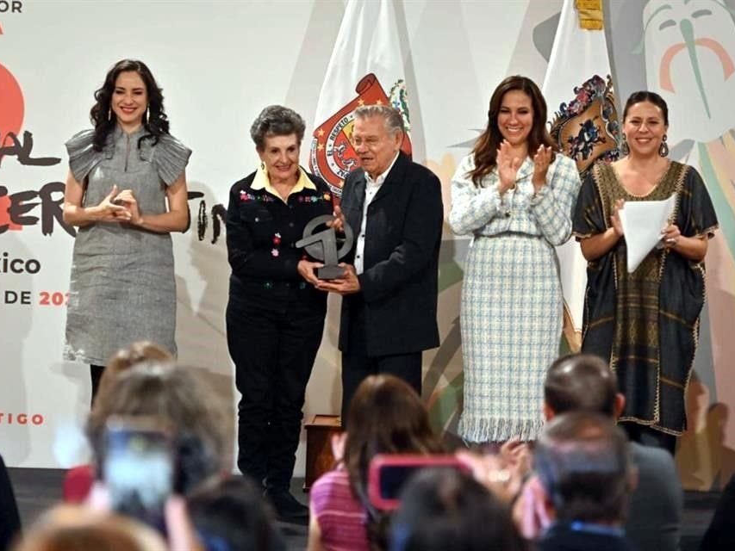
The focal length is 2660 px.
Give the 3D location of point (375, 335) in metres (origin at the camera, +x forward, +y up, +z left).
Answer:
(9.44, -0.21, -0.03)

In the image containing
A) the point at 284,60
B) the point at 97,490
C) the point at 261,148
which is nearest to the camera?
the point at 97,490

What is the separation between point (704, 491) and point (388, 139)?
2.61 meters

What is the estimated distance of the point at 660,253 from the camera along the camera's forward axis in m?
9.55

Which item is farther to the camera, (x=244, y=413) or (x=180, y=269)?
(x=180, y=269)

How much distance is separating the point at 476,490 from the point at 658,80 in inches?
324

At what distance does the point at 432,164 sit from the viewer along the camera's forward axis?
1129 cm

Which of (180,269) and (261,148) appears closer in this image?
(261,148)

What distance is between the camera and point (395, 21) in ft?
36.6

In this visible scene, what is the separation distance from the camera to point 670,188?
953 cm

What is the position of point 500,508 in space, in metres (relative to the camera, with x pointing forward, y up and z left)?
(3.16, -0.28, -0.16)

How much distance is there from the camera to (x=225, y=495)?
3.31 m

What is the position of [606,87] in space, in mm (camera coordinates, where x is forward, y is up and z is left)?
(10670, 755, -957)

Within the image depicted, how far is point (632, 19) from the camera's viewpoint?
11.3 meters

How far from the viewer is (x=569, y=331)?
1065 centimetres

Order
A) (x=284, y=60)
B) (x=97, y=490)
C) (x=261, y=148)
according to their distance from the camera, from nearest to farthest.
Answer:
(x=97, y=490) → (x=261, y=148) → (x=284, y=60)

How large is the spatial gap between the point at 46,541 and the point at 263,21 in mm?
8812

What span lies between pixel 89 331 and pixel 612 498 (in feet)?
20.6

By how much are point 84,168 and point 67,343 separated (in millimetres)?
661

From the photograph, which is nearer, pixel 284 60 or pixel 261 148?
pixel 261 148

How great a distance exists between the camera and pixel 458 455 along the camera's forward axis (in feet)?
12.7

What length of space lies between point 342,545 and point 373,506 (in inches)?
21.9

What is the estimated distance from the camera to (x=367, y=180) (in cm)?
974
